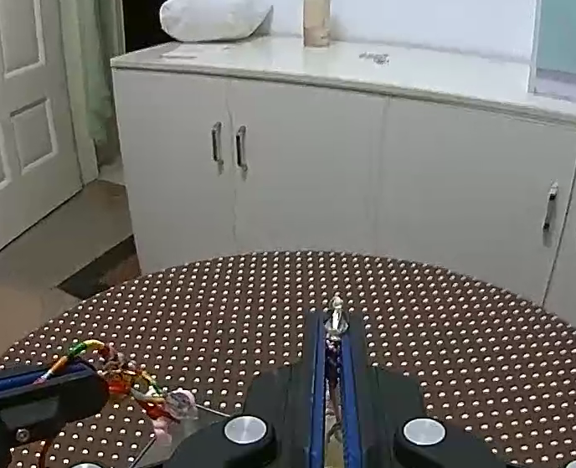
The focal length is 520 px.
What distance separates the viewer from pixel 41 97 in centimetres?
197.5

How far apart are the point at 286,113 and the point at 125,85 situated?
18.99 inches

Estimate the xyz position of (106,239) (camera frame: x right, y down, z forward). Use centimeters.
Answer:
(-70.8, 2.8, 194.0)

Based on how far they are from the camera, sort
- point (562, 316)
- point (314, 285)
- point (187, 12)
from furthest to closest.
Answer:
point (187, 12) → point (562, 316) → point (314, 285)

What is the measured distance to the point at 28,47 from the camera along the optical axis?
1834mm

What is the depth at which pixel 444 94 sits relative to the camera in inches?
35.30

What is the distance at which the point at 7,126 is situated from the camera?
1816mm

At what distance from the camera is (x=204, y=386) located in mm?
381

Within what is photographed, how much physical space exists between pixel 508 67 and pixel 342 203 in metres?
0.535

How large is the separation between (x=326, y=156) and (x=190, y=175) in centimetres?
39.0

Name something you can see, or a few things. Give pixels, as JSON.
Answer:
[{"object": "bracelet", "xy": [117, 375]}, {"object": "thin necklace", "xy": [335, 321]}]

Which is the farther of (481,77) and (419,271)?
(481,77)

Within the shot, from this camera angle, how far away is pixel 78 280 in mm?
1701

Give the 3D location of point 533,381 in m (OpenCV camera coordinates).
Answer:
(0.191, 0.119, 0.365)

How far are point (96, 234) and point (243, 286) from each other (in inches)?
64.68

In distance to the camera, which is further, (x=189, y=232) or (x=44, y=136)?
(x=44, y=136)

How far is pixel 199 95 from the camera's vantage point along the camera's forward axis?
45.93 inches

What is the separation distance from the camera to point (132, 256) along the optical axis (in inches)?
72.06
